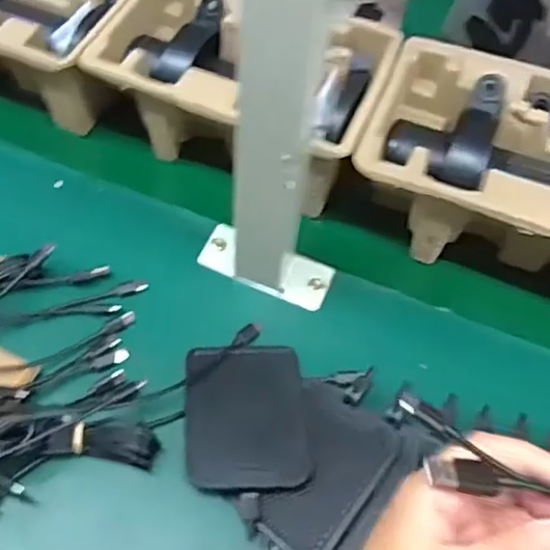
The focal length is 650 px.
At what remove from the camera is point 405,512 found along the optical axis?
33.6cm

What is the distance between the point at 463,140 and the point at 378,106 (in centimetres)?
6.4

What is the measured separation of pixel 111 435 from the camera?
439mm

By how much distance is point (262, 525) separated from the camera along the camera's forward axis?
42.6 cm

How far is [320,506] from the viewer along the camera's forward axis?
430 millimetres

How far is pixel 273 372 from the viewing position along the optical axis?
0.472 meters

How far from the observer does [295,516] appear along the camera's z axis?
0.427 meters

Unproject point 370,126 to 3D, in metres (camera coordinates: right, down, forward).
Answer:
(0.068, -0.111, 0.473)

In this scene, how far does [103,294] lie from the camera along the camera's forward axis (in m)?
0.498

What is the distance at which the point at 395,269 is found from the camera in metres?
0.577

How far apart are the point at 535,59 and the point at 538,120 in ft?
0.373

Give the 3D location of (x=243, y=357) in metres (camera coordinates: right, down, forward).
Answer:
(-0.025, 0.054, 0.475)

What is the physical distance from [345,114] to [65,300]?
253 millimetres

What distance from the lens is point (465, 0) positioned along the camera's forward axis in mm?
626

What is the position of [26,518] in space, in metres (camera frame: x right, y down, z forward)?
(-0.156, 0.147, 0.416)
